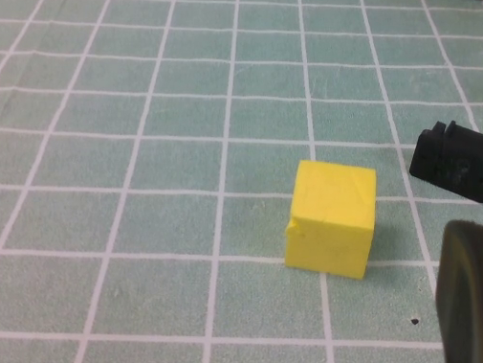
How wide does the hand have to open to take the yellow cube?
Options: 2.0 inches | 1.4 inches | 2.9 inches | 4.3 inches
1.4 inches
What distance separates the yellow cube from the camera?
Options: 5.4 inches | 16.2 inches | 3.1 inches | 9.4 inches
9.4 inches
